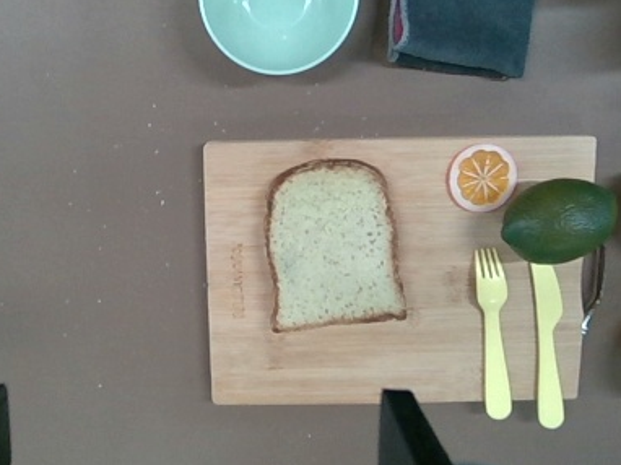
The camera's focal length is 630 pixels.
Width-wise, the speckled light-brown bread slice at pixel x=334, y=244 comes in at 10.8 centimeters.
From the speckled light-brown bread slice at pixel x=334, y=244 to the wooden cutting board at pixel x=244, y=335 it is 11.4 centimeters.
